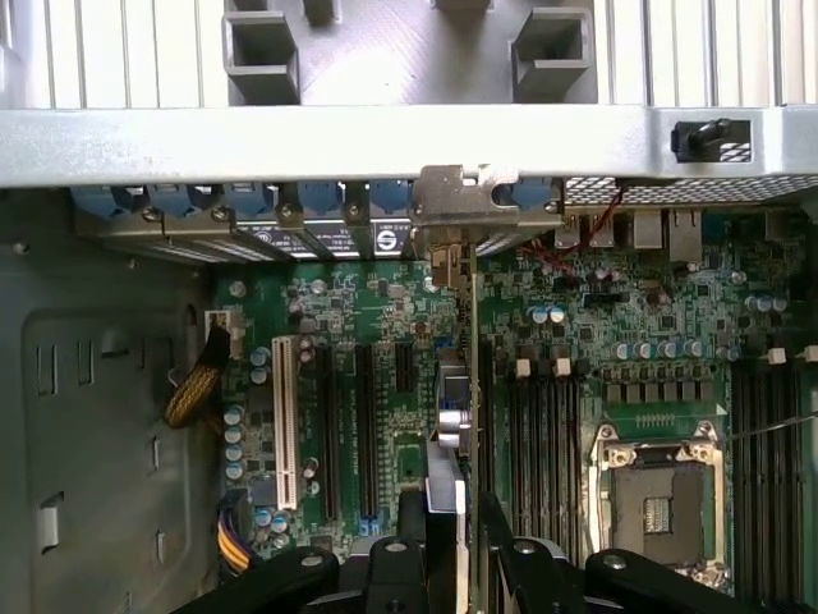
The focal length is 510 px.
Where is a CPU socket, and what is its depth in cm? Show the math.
Position in the image: (656, 505)
Opposite edges: (588, 504), (724, 504)
Size in pixels = 724 - 588 = 136 px
True size ≈ 7.8 cm
Depth = focal length × true size / size in pixels = 510 × 7.8 / 136 = 29.2 cm
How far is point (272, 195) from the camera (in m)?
0.147
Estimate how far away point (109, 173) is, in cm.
10.9
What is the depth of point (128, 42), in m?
0.280
